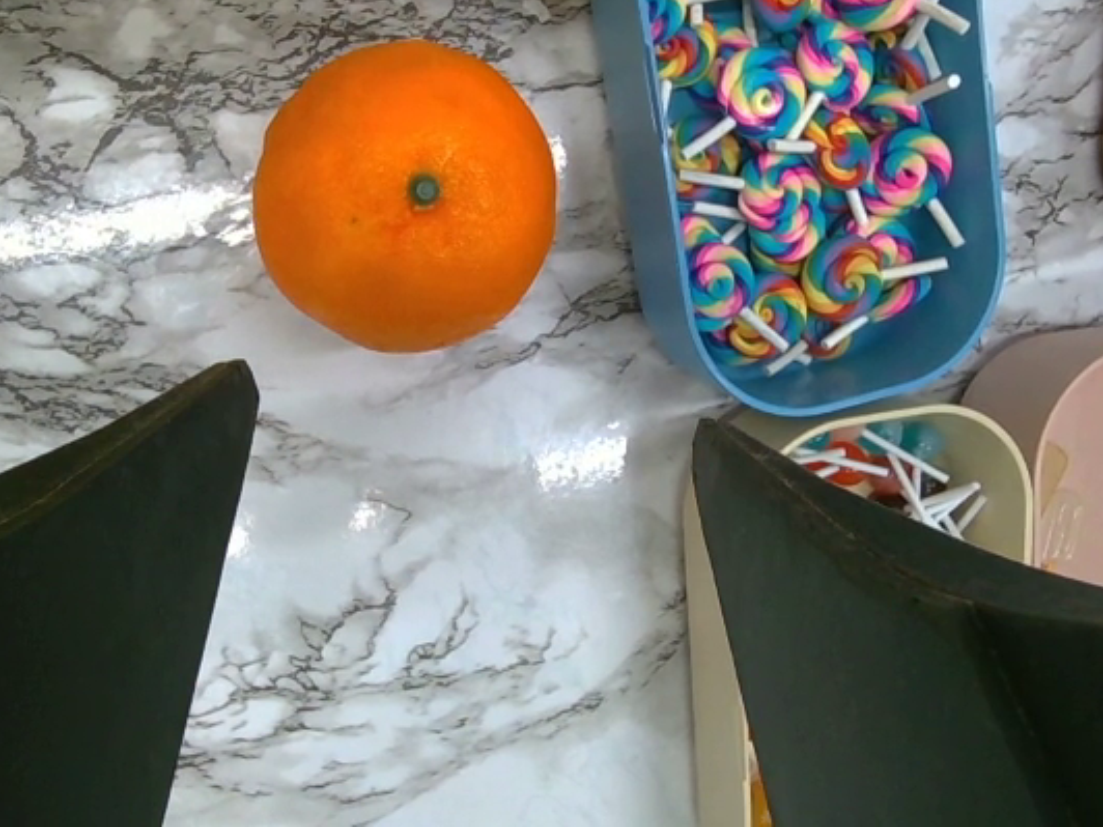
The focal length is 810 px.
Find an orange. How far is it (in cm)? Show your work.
Pixel: (403, 185)
Edges: (404, 42), (404, 351)
Size in the image = 351 - 42 = 309 px
True size: about 7.2 cm
Distance from the camera = focal length * true size / size in the image = 810 * 7.2 / 309 = 18.9 cm
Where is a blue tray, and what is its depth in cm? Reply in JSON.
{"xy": [896, 355], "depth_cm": 25.1}
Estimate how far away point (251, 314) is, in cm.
23.8
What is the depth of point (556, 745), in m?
0.277
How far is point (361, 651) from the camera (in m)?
0.259
